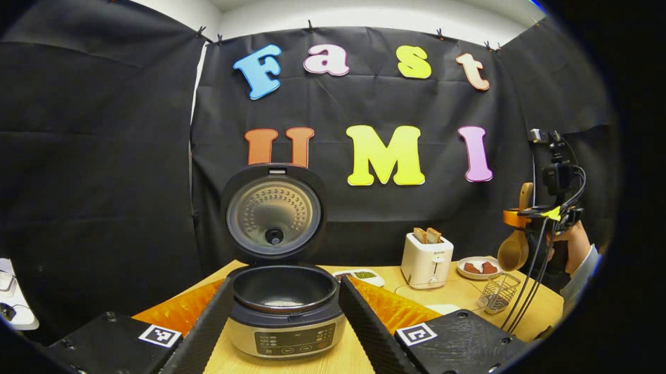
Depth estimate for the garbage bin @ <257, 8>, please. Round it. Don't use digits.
Not in this picture.
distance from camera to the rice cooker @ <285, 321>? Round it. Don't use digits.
Twenty-six centimetres.
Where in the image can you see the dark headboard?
Not in frame.
